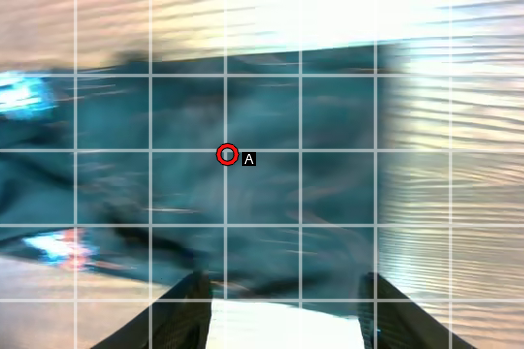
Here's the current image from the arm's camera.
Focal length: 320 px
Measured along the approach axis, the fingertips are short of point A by 0.145 meters.
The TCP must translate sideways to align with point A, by 0.042 meters left.
